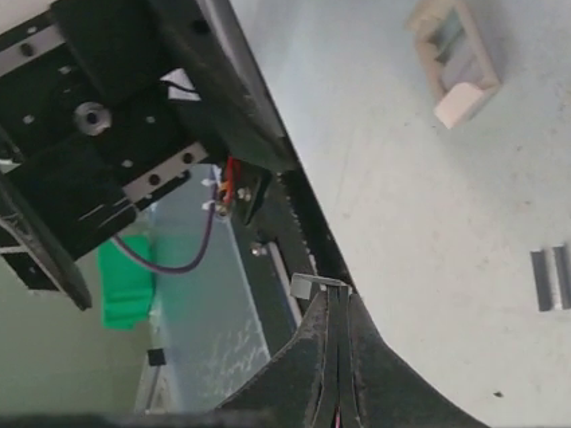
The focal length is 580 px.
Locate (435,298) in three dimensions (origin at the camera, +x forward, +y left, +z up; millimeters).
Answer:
(307, -82, -46)

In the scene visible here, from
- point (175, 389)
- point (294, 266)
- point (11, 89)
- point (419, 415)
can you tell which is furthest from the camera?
point (175, 389)

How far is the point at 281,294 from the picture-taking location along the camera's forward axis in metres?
0.49

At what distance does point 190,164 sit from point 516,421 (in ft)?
0.65

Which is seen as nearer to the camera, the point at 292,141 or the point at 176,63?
the point at 176,63

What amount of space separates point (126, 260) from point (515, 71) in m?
0.84

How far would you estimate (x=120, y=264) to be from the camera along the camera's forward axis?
993mm

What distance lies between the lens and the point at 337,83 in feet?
1.35

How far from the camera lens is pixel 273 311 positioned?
19.98 inches

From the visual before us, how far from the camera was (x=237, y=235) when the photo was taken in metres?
0.60

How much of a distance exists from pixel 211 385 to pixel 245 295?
16.8cm

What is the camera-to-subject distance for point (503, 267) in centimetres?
26.0

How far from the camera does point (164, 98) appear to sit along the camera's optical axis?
0.29 metres

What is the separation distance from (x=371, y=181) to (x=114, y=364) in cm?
165.6

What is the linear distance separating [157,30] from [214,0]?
1.413 feet

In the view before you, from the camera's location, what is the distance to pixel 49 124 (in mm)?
281

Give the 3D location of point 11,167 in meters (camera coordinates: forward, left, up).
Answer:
(0.285, 0.127, 0.022)

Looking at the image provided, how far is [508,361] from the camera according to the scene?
255 millimetres

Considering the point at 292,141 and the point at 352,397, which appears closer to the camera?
the point at 352,397

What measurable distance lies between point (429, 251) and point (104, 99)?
0.18m

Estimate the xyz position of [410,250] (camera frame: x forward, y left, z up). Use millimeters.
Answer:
(329, -72, -21)

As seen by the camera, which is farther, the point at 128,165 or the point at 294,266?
the point at 294,266

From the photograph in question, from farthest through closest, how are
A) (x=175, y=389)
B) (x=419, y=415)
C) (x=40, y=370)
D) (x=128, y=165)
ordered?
1. (x=40, y=370)
2. (x=175, y=389)
3. (x=128, y=165)
4. (x=419, y=415)
